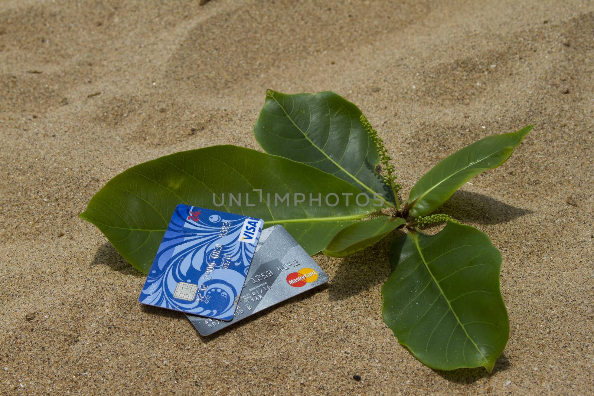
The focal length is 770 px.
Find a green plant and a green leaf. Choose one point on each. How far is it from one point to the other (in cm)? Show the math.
Green plant: pixel (340, 172), depth ≈ 50.3 cm
Green leaf: pixel (218, 176), depth ≈ 48.8 cm
Gap across the image ≈ 7.9 cm
Depth gap = 50.3 − 48.8 = 1.5 cm
Total distance = √(gap across the image² + depth gap²) = √(7.9² + 1.5²) = 8.0 cm
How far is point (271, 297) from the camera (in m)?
0.46
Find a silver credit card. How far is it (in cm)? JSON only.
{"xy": [270, 278], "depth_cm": 46.8}
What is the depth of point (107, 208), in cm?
47.3
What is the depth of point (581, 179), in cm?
53.7
